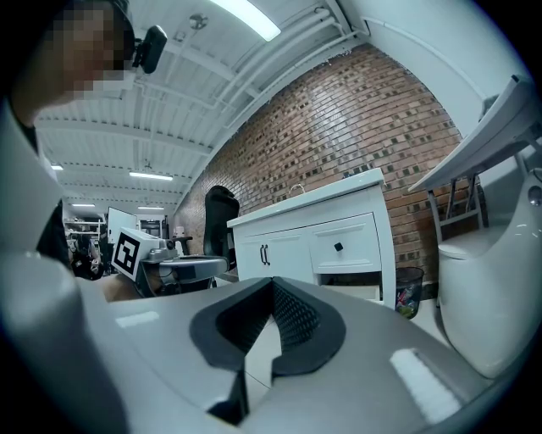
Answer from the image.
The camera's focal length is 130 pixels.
(1) Looking at this photo, what's the depth of the spot at pixel column 282, row 223? (Unit: millimetres) Roughly is fine. Answer in JSON.
Solution: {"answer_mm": 676}
(2) How far away from the viewer does the spot at pixel column 323, row 211 sit? (Unit: millimetres) Roughly is fine. Answer in JSON.
Solution: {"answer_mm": 529}
(3) How far is the spot at pixel column 277, row 156 from me, looking through this camera? (Unit: millimetres) Roughly is fine. Answer in JSON.
Solution: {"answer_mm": 1308}
(4) checking depth order, the spot at pixel column 254, row 131 or the spot at pixel column 246, row 227 nearer the camera? Answer in JSON.
Solution: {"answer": "spot at pixel column 246, row 227"}
